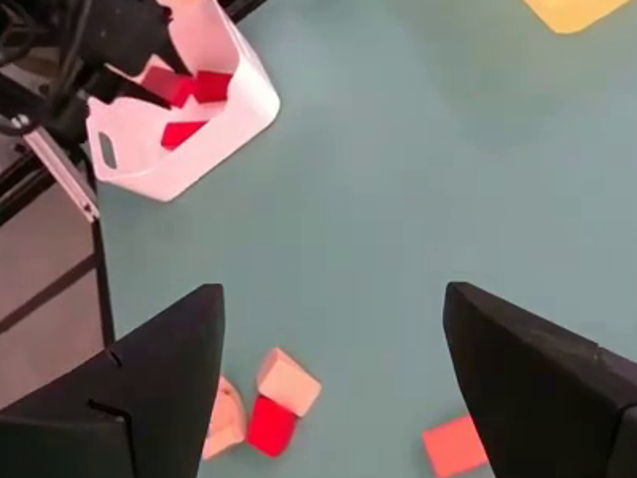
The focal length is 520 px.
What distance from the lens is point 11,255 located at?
2291 mm

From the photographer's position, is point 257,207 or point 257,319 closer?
point 257,319

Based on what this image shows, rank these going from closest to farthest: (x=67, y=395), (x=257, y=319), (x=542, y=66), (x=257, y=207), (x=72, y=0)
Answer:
(x=67, y=395) → (x=72, y=0) → (x=542, y=66) → (x=257, y=319) → (x=257, y=207)

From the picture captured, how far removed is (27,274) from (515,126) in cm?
227.3

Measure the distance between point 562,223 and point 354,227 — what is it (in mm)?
161

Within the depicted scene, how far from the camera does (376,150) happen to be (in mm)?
460

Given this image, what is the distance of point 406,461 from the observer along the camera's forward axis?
36.5cm

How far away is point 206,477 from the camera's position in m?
0.44

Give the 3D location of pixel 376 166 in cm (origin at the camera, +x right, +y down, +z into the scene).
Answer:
(5.0, -6.4, 45.5)

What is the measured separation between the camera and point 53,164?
2.017 feet

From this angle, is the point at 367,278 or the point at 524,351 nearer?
the point at 524,351

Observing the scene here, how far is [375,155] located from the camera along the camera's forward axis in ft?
1.51

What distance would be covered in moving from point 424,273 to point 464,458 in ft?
0.43

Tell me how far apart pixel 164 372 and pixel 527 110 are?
1.306 feet

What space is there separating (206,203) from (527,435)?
49.4 cm

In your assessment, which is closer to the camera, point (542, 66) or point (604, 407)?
point (604, 407)

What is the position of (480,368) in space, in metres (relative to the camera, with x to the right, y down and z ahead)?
(0.028, 0.023, 0.093)

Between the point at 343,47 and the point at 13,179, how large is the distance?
524mm

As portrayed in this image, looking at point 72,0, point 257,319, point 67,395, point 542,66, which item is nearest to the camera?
point 67,395

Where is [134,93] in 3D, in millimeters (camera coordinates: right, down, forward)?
(-165, -131, 453)

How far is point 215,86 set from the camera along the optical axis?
0.56m

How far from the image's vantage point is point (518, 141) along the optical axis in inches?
15.70

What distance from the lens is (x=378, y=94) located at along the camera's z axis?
47.8 cm
